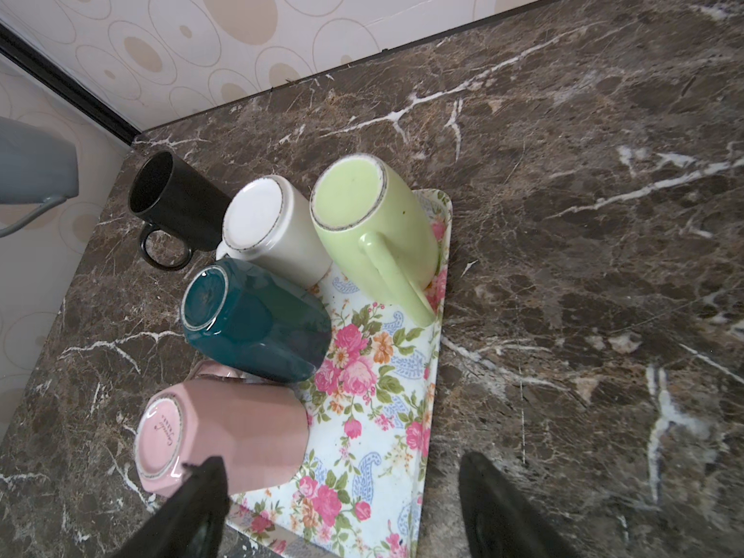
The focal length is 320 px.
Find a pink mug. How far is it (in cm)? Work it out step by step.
Position in the image: (224, 416)
Endpoints: (137, 430), (306, 423)
Size in pixels = sqrt((306 - 137)^2 + (430 - 423)^2) = 169 px
True size: about 12.4 cm
Depth = focal length * true size / size in pixels = 320 * 12.4 / 169 = 23.5 cm
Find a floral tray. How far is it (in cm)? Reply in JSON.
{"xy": [337, 521], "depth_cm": 24.9}
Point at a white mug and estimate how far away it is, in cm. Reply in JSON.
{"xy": [269, 232], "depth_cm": 26.9}
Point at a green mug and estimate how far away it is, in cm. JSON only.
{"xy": [372, 225], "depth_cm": 20.2}
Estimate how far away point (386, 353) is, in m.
0.274
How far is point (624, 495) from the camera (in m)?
0.186
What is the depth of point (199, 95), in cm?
59.0
